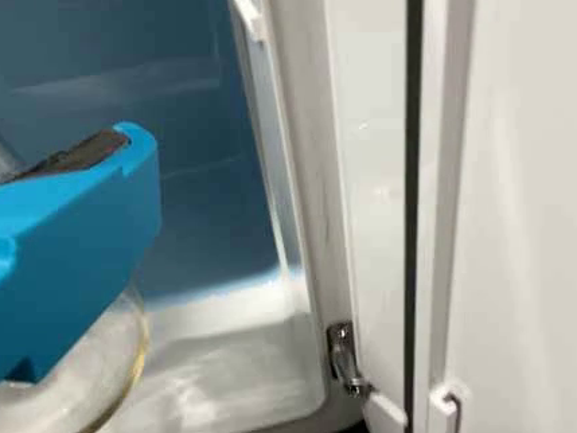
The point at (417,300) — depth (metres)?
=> Around 0.163 metres.
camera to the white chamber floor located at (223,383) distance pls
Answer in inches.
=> Around 10.5 inches.
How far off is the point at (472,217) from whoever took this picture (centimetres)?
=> Around 13.6 centimetres.
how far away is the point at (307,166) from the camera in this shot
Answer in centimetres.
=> Around 17.9 centimetres.
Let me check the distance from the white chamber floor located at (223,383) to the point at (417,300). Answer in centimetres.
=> Around 13.4 centimetres.
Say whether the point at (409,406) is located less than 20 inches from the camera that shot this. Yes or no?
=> Yes.
